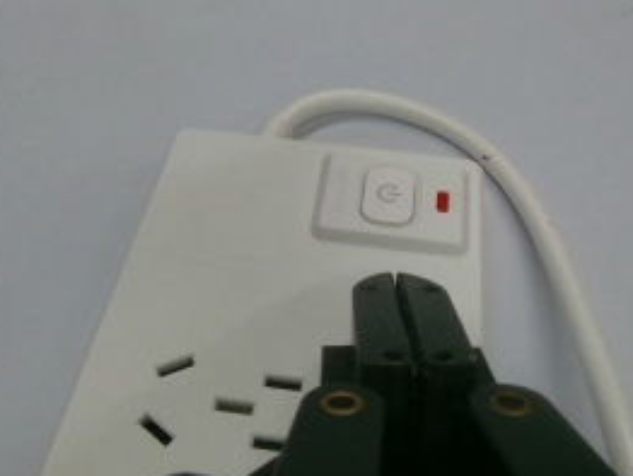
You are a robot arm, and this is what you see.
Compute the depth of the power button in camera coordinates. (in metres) About 0.132 m
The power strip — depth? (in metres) About 0.118 m
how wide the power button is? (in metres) About 0.013 m
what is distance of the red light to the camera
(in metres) About 0.133 m
